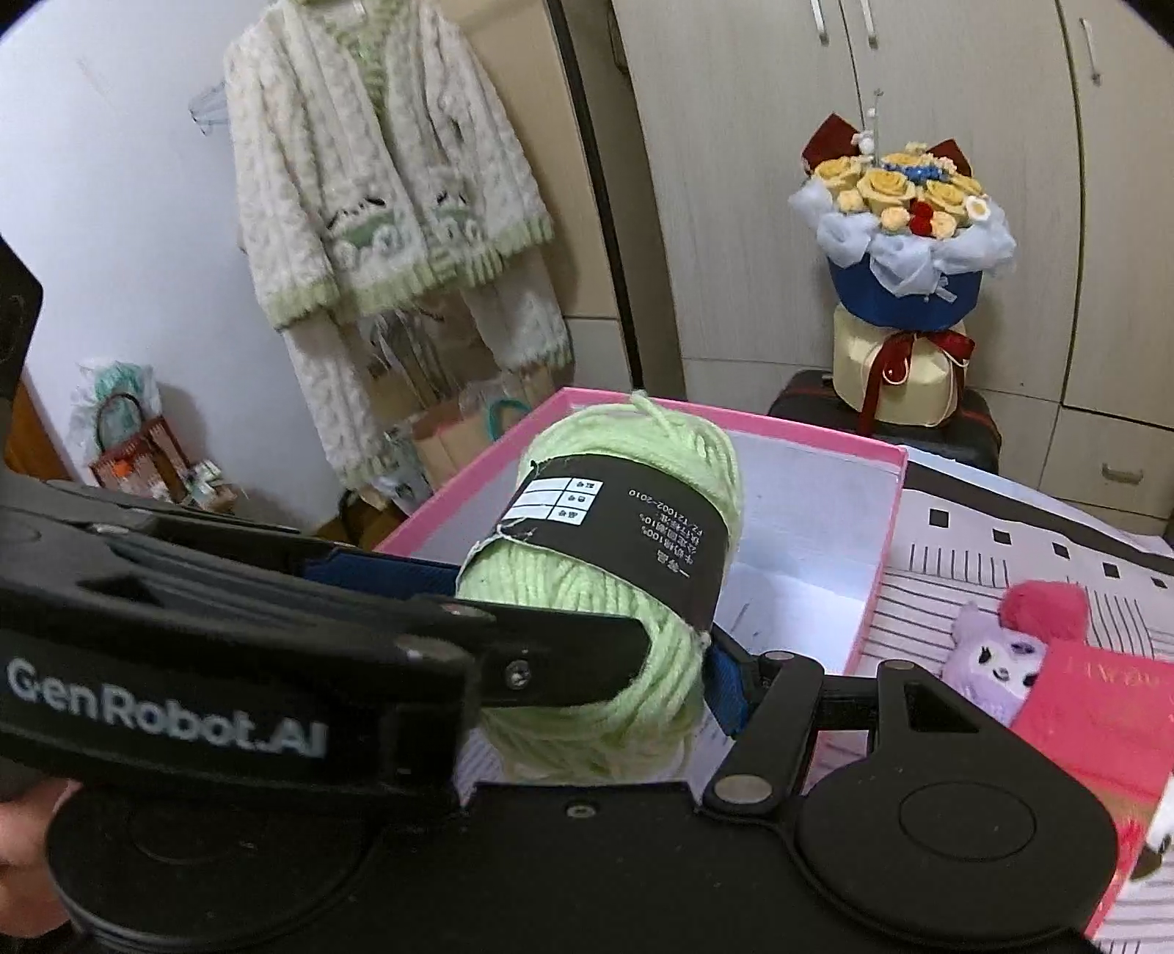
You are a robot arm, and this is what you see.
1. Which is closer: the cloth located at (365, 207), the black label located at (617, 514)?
The black label.
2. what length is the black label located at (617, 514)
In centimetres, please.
Maybe 5.6 centimetres.
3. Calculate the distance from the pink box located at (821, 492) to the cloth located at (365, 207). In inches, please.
Approximately 31.9 inches.
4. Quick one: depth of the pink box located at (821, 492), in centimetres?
26.1 centimetres.
